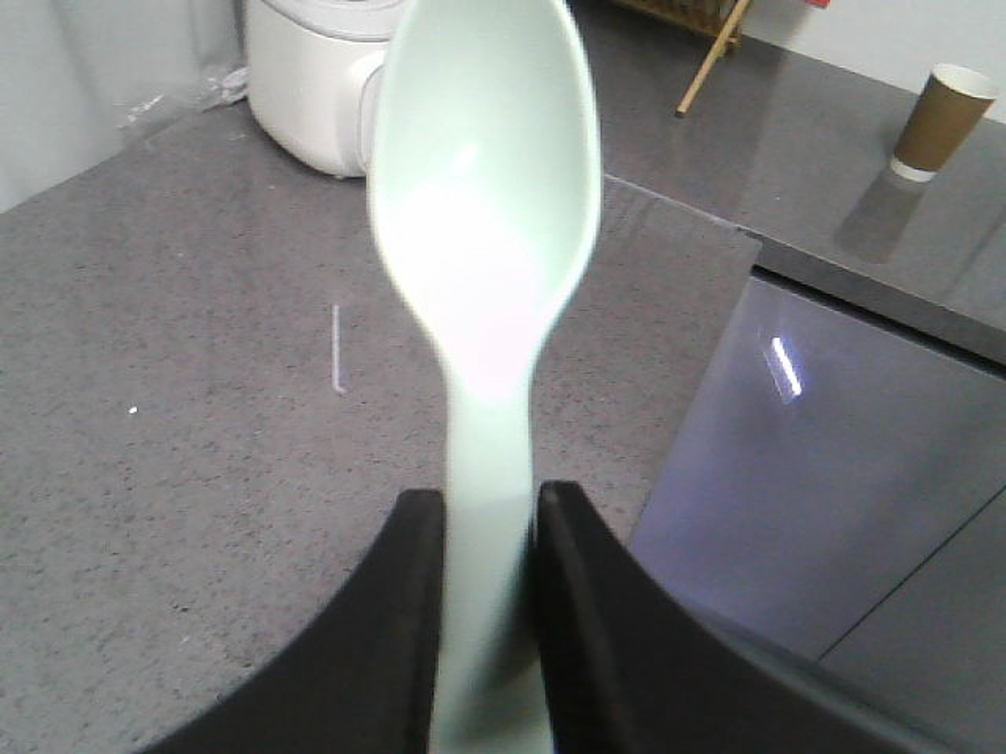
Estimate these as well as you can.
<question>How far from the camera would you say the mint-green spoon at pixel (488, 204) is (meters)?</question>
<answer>0.159</answer>
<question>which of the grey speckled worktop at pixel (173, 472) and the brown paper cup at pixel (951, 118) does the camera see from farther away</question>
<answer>brown paper cup</answer>
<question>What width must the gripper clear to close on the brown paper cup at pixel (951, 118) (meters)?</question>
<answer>0.071</answer>
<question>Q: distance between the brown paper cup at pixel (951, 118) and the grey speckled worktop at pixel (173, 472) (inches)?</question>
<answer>37.8</answer>
